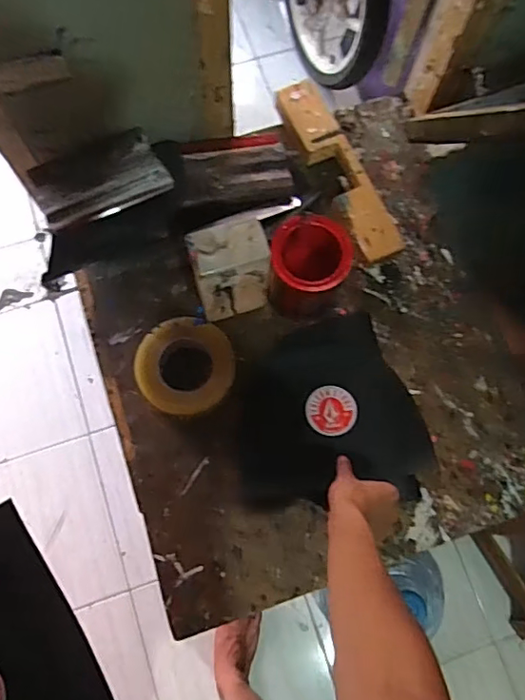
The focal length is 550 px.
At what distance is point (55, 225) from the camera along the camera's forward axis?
79.9cm

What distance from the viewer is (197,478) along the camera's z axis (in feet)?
2.625

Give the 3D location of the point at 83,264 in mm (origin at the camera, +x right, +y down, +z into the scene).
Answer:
(-273, -130, 832)

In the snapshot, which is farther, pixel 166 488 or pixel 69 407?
pixel 69 407

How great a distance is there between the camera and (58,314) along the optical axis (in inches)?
60.32

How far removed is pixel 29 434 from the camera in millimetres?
1459

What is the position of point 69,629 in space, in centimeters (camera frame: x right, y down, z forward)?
(-18.4, 26.6, 52.0)

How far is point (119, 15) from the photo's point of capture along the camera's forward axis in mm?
706

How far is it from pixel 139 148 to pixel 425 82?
0.614 m

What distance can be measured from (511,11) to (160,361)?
80.3 cm

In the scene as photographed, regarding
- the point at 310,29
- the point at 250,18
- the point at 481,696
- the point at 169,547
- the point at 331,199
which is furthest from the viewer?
the point at 250,18

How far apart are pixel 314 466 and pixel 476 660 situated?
906mm

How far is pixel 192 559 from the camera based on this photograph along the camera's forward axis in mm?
770

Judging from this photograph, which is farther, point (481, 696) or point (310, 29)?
point (310, 29)

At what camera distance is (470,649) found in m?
1.341

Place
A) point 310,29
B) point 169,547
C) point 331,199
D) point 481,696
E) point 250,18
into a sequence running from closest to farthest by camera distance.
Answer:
1. point 169,547
2. point 331,199
3. point 481,696
4. point 310,29
5. point 250,18

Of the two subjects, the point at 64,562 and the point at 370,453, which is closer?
the point at 370,453

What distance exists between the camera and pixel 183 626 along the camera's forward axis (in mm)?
747

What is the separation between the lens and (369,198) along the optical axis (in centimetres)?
86.5

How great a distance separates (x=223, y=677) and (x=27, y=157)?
1.084 meters

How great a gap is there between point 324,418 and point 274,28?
5.291 feet

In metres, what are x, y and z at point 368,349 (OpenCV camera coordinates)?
(0.166, -0.001, 0.855)

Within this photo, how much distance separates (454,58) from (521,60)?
115 mm
